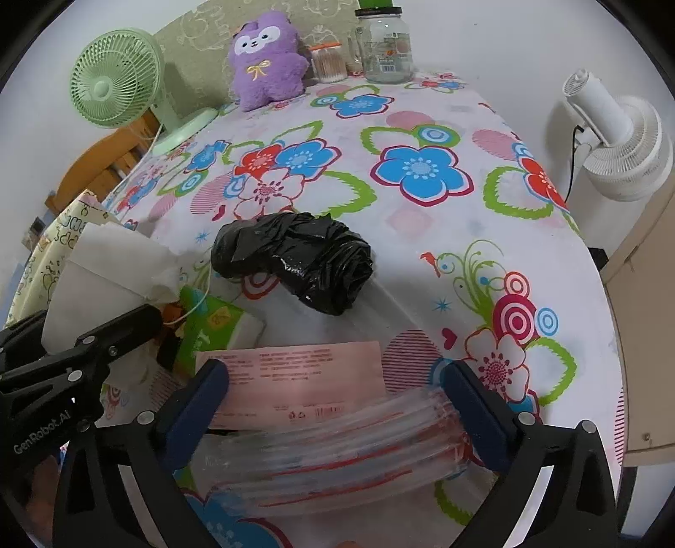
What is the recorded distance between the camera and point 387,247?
153 millimetres

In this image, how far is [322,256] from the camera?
0.124m

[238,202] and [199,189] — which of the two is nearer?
[238,202]

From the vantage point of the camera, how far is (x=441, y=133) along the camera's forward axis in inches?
8.23

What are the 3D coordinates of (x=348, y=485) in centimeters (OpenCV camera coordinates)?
(0.6, 8.7, 9.0)

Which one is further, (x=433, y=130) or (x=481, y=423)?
(x=433, y=130)

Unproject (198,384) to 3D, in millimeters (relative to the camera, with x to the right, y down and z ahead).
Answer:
(-51, 36, 83)

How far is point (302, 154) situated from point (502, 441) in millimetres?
262

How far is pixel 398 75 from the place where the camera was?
0.964ft

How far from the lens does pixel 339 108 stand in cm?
27.9

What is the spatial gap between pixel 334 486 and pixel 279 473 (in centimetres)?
2.5

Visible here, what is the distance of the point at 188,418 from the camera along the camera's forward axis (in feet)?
0.225

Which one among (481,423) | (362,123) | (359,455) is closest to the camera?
(481,423)

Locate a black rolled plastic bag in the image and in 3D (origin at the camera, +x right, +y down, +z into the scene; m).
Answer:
(295, 261), at (-0.019, -0.013, 0.123)

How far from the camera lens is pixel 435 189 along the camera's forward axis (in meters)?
0.171

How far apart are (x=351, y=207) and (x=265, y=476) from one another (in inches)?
6.74

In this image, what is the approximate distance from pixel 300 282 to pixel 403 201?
97 millimetres

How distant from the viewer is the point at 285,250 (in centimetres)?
12.4
